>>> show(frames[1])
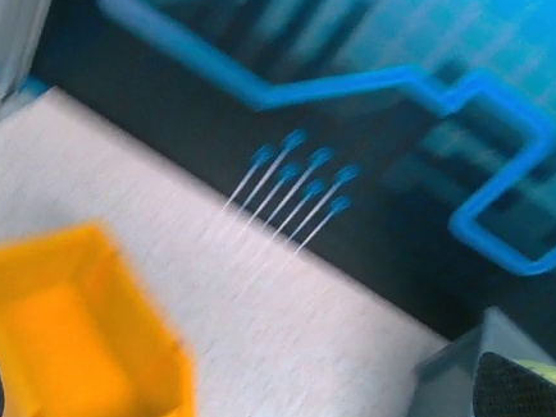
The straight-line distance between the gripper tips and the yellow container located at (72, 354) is 0.35m.
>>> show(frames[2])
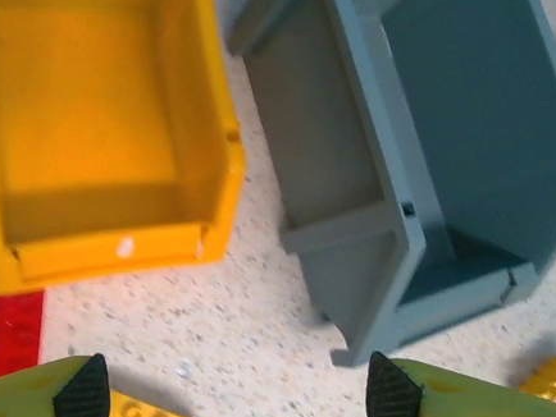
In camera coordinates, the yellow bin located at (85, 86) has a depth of 0.30m.
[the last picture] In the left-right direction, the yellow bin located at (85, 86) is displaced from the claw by 0.09m to the left.
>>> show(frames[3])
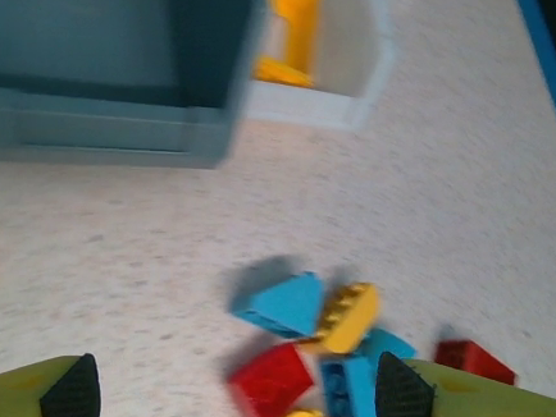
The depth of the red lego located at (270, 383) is 0.31m.
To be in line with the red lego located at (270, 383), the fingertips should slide 0.02m to the right.
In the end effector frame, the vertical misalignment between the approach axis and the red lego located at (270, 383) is 0.17m down.
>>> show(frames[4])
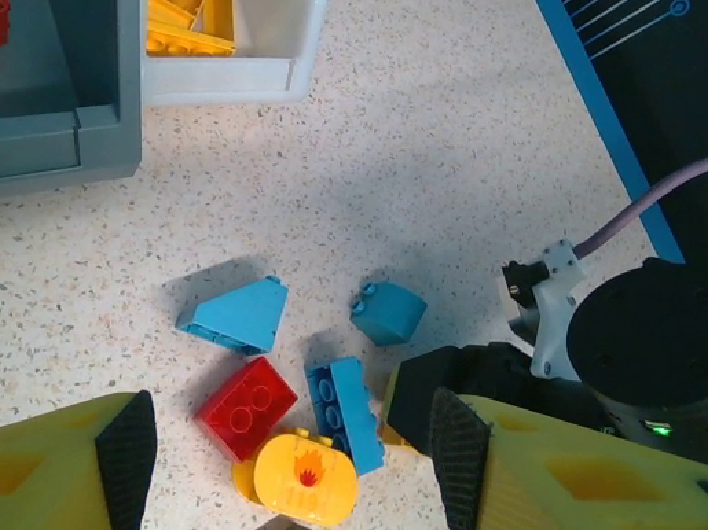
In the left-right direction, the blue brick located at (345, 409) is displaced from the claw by 0.03m to the right.
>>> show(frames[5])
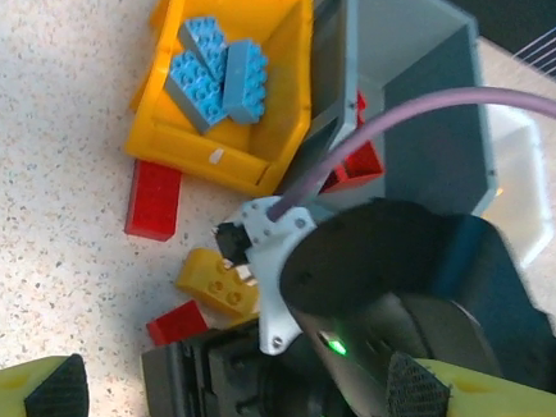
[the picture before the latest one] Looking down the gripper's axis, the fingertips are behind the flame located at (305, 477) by 0.12m.
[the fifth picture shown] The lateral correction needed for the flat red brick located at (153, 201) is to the left.
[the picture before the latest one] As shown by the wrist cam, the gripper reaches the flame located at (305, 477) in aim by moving down.
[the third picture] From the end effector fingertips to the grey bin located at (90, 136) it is 0.20m.
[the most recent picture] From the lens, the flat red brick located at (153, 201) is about 0.35m away.
